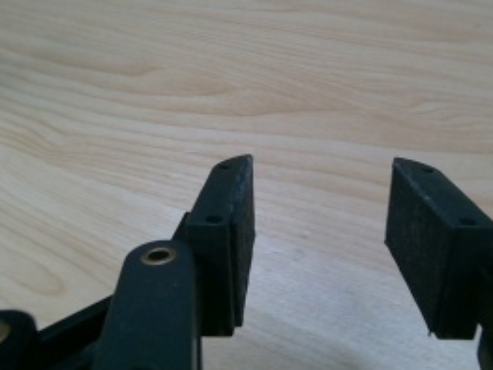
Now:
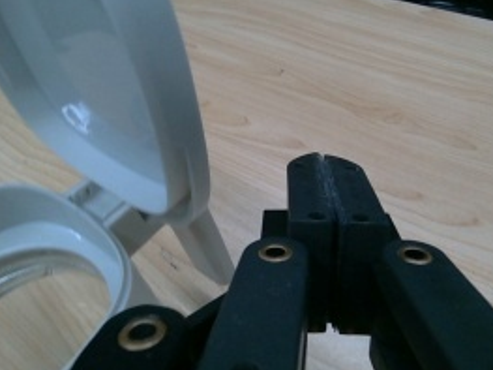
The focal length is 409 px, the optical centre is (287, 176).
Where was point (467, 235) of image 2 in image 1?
[209, 4]
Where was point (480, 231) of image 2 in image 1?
[219, 1]
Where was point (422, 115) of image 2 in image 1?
out of view
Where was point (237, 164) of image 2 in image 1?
out of view
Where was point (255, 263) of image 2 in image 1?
on the gripper
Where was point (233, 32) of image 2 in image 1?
out of view
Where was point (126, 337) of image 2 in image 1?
on the gripper
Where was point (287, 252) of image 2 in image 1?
on the gripper
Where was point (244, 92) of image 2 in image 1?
out of view
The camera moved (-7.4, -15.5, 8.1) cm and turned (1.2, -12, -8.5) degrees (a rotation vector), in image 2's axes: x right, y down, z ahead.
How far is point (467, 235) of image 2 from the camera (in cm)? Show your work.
Same point in image 1: (209, 4)
Lens distortion: small
With the camera's turn undone = (209, 4) rotated by (-1.2, 12, 8.5) degrees = (321, 13)
Parallax in y = 13 - 235 = -222 px
Pixels from centre = 13 - 176 = -163 px
Depth = (focal length × move down - pixels from centre × move ahead) / parallax = (409 × (-15.5) - (-163) × 8.1) / (-222) = (-6339.5 - (-1320.3)) / (-222) = -5019.2 / (-222) = 22.6 cm
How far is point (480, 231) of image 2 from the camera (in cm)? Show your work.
Same point in image 1: (219, 1)
Lens distortion: small
With the camera's turn undone = (219, 1) rotated by (-1.2, 12, 8.5) degrees = (331, 10)
Parallax in y = 10 - 231 = -221 px
Pixels from centre = 10 - 176 = -166 px
Depth = (focal length × move down - pixels from centre × move ahead) / parallax = (409 × (-15.5) - (-166) × 8.1) / (-221) = (-6339.5 - (-1344.6)) / (-221) = -4994.9 / (-221) = 22.6 cm
